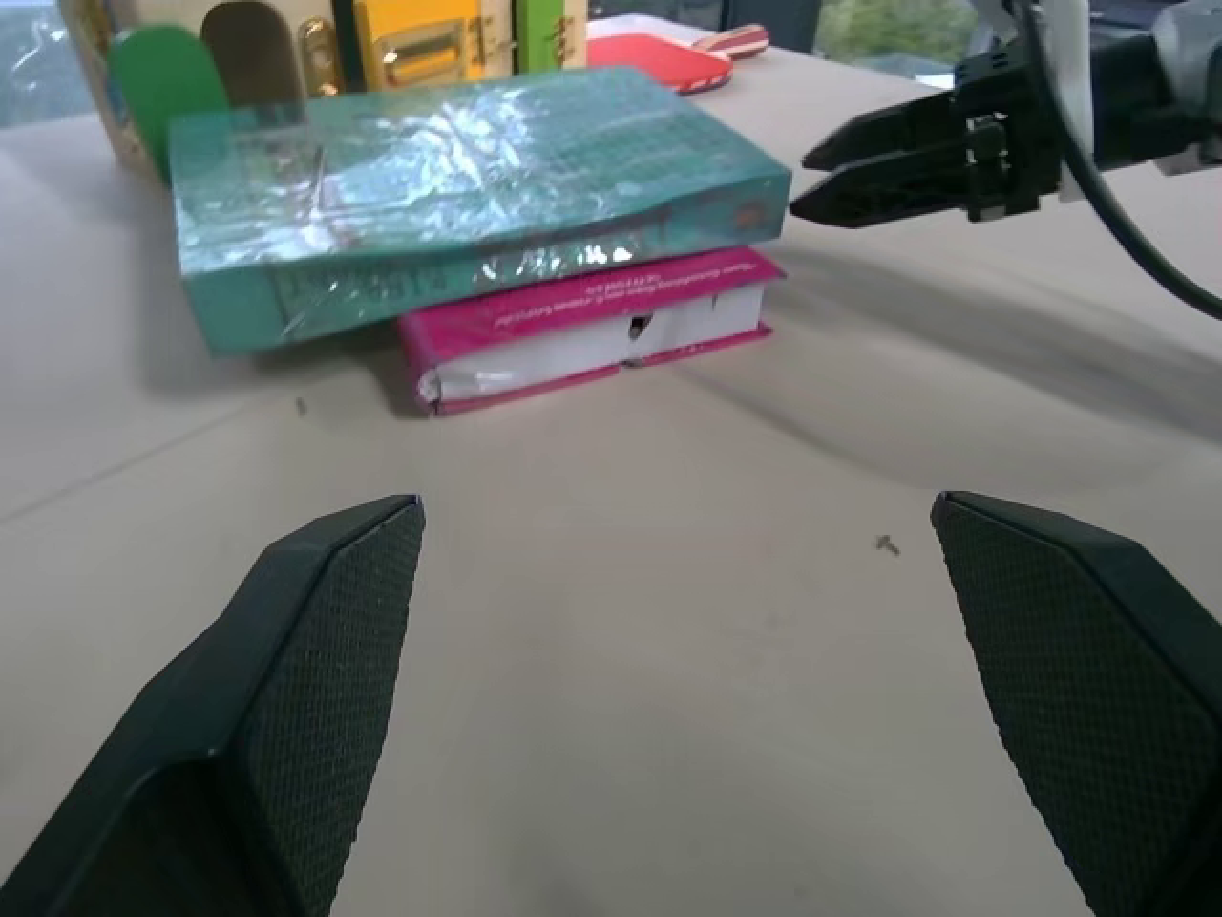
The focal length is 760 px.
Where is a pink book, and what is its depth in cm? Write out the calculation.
Pixel: (493, 348)
Endpoints: (584, 275), (607, 376)
Apparent size = sqrt((607 - 584)**2 + (376 - 275)**2) = 104 px
True size ~ 3.9 cm
Depth = focal length * true size / apparent size = 760 * 3.9 / 104 = 28.5 cm
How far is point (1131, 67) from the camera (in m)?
0.25
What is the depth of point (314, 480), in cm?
24.0
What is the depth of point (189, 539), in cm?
21.8
